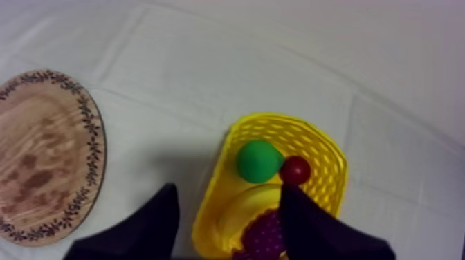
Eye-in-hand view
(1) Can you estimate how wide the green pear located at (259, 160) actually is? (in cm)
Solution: 6.4 centimetres
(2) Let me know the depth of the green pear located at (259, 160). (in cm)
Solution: 37.0 centimetres
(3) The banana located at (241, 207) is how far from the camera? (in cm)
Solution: 39.1 centimetres
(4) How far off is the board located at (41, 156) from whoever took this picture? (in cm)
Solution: 34.9 centimetres
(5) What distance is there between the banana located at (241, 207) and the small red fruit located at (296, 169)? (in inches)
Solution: 3.9 inches
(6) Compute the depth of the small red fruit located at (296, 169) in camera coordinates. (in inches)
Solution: 15.5 inches
